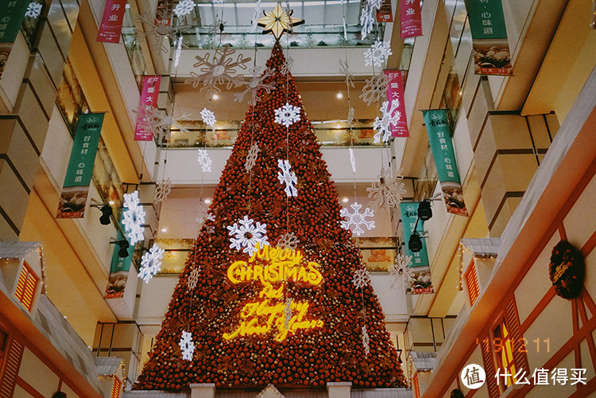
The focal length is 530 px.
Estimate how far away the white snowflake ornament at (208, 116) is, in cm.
822.7
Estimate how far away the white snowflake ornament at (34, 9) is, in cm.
664.6
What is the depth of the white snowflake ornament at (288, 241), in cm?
885.2
